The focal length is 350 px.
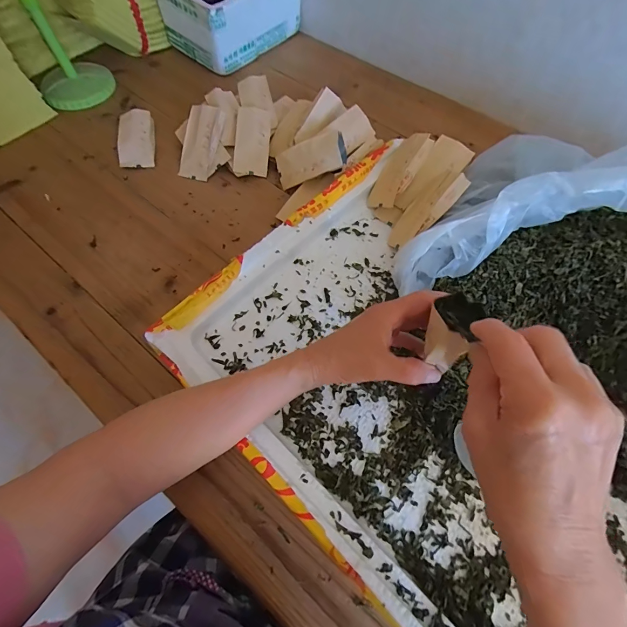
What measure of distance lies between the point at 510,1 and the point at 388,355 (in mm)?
563

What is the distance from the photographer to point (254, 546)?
0.34 metres

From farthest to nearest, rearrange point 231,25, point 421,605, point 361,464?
point 231,25 > point 361,464 > point 421,605

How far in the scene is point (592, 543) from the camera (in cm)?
16.4

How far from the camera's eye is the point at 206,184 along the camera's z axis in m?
0.55

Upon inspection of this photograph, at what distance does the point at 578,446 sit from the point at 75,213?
0.63 m

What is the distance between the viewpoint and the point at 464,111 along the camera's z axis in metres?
0.65

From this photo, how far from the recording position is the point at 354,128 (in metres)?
0.51

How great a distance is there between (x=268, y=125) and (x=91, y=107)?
35.2 centimetres

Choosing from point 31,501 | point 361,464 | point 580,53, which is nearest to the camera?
point 31,501

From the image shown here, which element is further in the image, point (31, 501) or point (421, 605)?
point (421, 605)

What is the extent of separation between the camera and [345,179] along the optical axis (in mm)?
477

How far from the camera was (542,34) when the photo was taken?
49.6cm

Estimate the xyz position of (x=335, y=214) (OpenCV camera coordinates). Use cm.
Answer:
(3.1, -13.6, 47.6)

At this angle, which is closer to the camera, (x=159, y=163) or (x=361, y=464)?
(x=361, y=464)

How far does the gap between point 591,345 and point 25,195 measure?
0.78 meters

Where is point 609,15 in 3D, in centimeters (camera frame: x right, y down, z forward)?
(37.9, -38.1, 44.5)

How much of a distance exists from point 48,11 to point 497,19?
81.8 cm

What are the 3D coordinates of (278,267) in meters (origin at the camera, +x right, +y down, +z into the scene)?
(-0.044, -0.059, 0.442)

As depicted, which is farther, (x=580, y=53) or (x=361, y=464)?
(x=580, y=53)

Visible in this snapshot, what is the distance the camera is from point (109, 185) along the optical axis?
0.54 metres

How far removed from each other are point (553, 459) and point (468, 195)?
1.128ft

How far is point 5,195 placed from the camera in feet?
1.73
